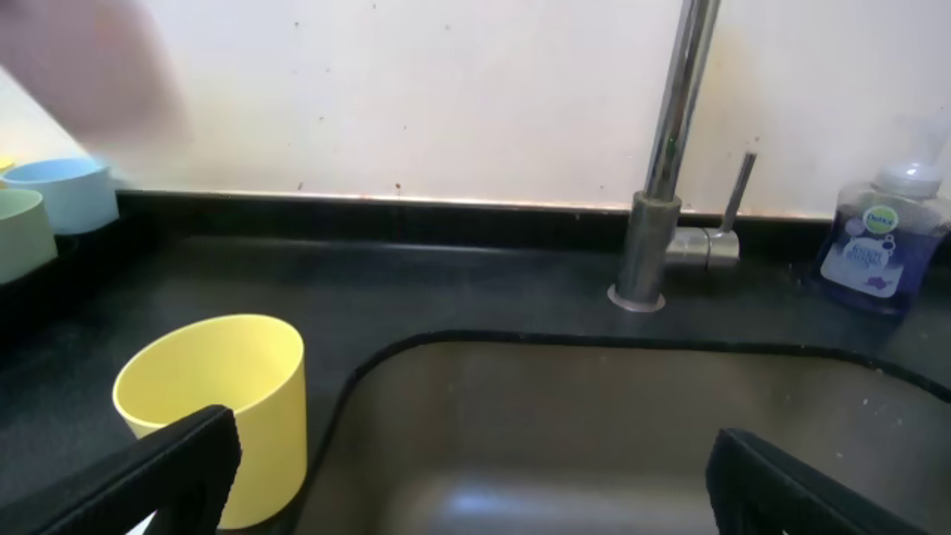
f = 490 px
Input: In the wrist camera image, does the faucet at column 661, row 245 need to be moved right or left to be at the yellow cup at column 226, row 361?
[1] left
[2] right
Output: 1
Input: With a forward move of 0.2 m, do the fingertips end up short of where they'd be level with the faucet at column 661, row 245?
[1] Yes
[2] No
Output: 1
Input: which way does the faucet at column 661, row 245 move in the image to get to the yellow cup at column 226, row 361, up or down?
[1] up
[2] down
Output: 2
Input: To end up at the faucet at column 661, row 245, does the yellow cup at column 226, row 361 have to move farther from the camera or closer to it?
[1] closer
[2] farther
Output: 2
